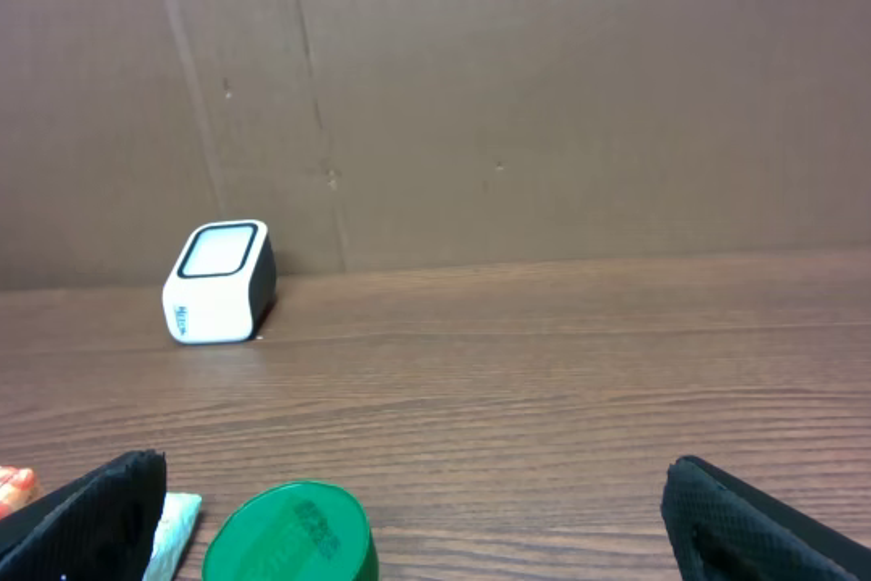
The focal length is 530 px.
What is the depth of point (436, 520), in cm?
30.4
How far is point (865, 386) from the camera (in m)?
0.368
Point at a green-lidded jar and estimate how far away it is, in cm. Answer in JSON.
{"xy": [294, 538], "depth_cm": 20.7}
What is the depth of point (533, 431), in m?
0.363
